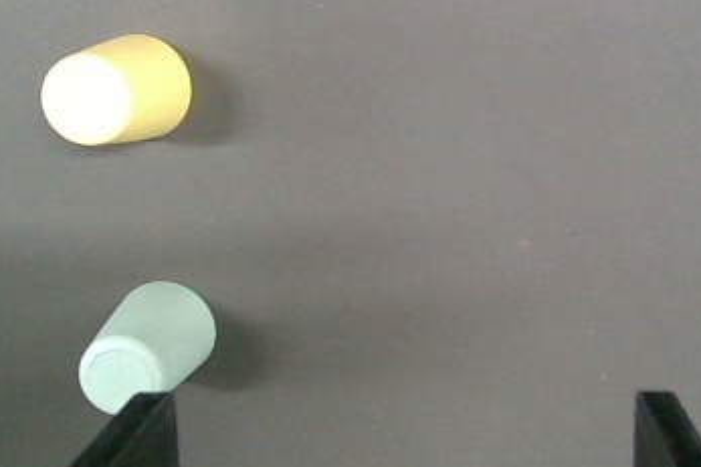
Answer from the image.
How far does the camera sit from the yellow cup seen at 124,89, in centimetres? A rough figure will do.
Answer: 48 centimetres.
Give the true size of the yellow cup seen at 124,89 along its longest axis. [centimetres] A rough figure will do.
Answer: 10 centimetres.
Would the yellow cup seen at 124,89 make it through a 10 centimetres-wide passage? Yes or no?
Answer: Yes.
